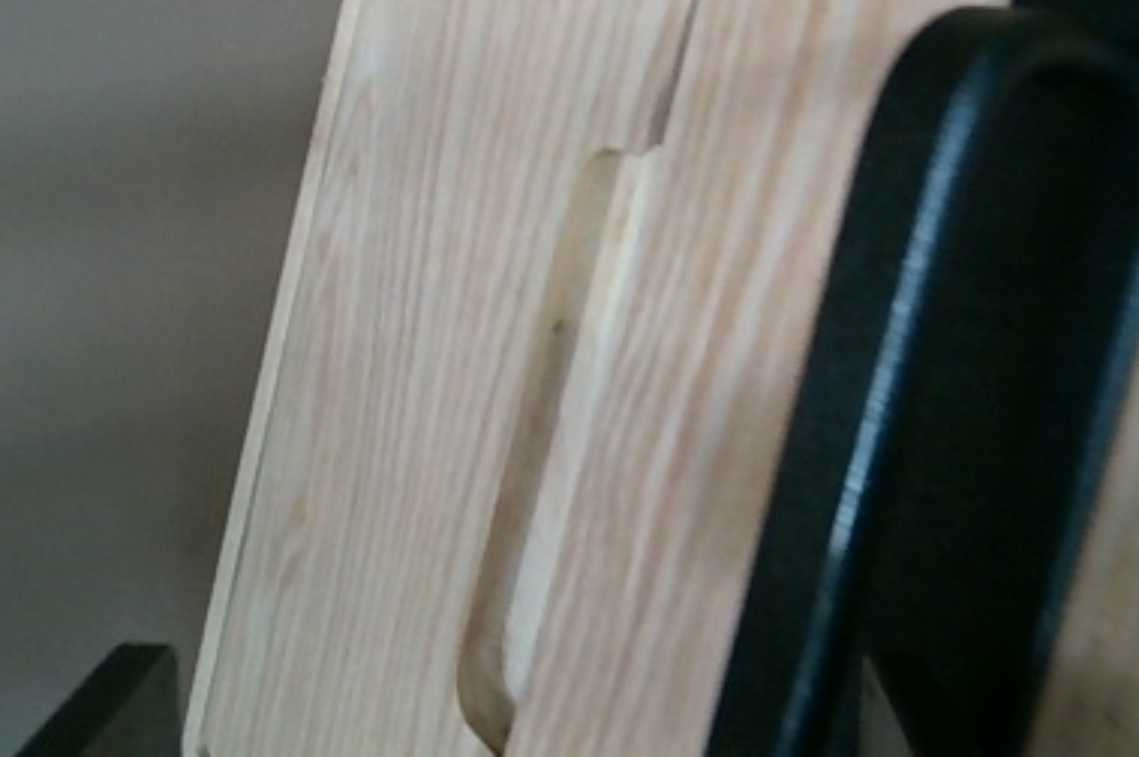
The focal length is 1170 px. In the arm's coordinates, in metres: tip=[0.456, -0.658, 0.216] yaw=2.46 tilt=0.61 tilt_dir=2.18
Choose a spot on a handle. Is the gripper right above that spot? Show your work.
Handle: pixel (921, 494)
Where the gripper would land: (135, 227)
Gap right in the picture ≈ 0.032 m
Gap up in the picture ≈ 0.027 m (measured parallel to the ground, though from here the point appears below the landing spot)
Picture right, in the arm's axes = (cos(yaw), sin(yaw)) = (cos(2.46), sin(2.46)) = (-0.777, 0.630)
Picture up, in the arm's axes = (-sin(yaw), cos(yaw)) = (-0.630, -0.777)
Move = gap right · picture right + gap up · picture up = 0.032 · (-0.777, 0.630) + 0.027 · (-0.630, -0.777) = (-0.042, -0.001) m
Target = tip + move = (0.456, -0.658) + (-0.042, -0.001) = (0.414, -0.659) m
Length of the move = √((-0.042)² + (-0.001)²) = 0.042 m
Lined up (within 0.02 m)? 0.042 ≥ 0.02, so no
